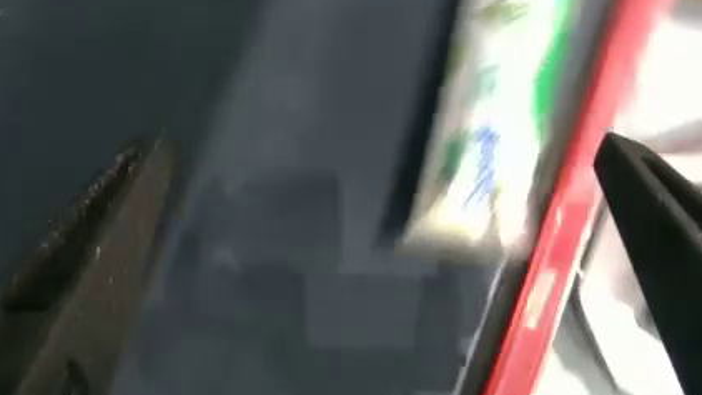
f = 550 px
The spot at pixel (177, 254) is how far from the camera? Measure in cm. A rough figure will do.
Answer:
24
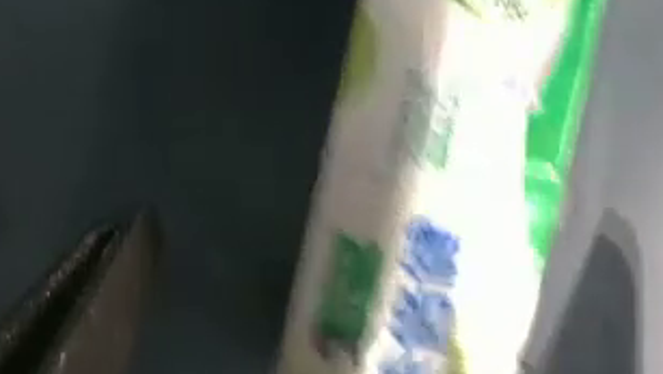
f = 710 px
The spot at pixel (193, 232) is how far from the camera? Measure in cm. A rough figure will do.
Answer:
15
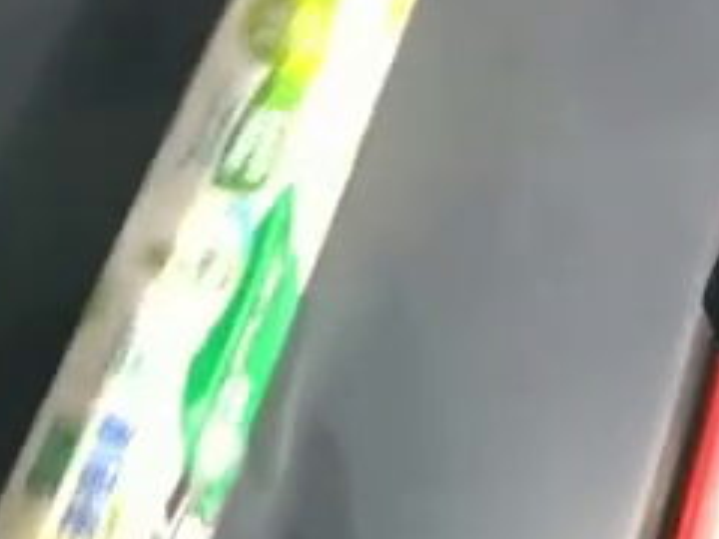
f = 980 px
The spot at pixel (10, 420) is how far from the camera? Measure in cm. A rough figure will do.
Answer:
26
